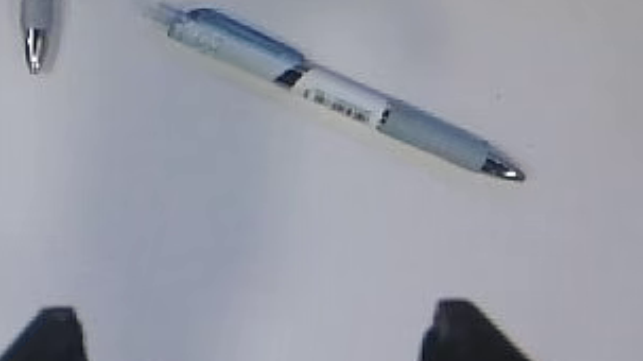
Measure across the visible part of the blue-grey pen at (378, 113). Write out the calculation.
Physical span ~ 14.5 cm
Edge pixels: (156, 5), (515, 180)
Apparent span = sqrt((515 - 156)**2 + (180 - 5)**2) = 399 px
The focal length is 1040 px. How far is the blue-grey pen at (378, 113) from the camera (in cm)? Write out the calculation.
Depth = focal length * physical span / apparent span = 1040 * 14.5 / 399 = 37.8 cm
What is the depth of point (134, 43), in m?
0.384
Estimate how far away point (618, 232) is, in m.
0.377
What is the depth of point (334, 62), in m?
0.382
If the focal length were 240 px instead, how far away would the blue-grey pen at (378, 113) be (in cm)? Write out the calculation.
Depth = focal length * physical span / apparent span = 240 * 14.5 / 399 = 8.7 cm
